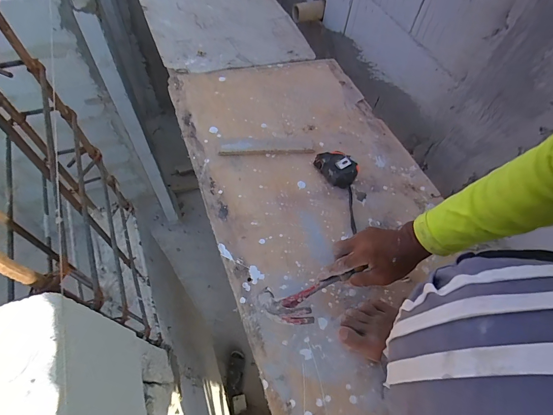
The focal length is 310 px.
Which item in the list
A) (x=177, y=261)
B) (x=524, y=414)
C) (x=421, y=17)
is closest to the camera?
(x=524, y=414)

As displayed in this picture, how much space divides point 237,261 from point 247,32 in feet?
2.470

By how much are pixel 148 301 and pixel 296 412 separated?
348mm

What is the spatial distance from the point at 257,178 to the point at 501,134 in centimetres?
54.3

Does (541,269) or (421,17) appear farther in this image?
(421,17)

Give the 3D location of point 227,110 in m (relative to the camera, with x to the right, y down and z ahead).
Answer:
(-0.122, -0.240, 0.766)

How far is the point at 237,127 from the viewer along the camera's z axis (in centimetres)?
73.6

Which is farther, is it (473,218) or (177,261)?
(177,261)

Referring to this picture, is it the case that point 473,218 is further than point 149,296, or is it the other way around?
point 149,296

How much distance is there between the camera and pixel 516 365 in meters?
0.126

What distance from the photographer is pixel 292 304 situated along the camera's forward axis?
17.41 inches

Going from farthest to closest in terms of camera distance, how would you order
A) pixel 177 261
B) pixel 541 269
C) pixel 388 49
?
pixel 177 261
pixel 388 49
pixel 541 269

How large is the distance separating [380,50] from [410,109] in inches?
9.12

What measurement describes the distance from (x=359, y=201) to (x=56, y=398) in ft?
1.844

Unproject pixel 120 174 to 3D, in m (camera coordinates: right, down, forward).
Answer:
(-1.166, -0.245, 2.326)

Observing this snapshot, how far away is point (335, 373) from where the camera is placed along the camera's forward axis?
47.2 cm

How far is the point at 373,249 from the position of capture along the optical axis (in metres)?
0.429

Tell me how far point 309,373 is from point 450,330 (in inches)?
14.69

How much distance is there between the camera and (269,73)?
87.9cm

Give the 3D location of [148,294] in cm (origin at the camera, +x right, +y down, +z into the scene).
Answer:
(-25.7, 17.5, 62.4)

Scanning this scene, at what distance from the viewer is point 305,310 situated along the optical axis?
0.408 metres

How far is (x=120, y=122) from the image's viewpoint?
1844mm

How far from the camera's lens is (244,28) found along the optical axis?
97.5 cm
